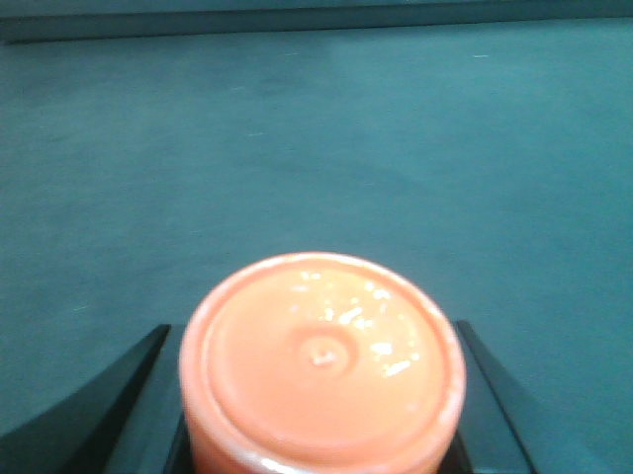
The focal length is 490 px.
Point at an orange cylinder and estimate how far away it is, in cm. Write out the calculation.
Location: (321, 365)
Edge pixels: (180, 363), (463, 363)
Apparent size = 463 − 180 = 283 px
Physical size ≈ 4.8 cm
Distance = focal length × physical size ÷ apparent size = 490 × 4.8 ÷ 283 = 8.3 cm
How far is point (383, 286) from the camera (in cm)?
9.7
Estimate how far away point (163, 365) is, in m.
0.096
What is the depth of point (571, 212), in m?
0.554
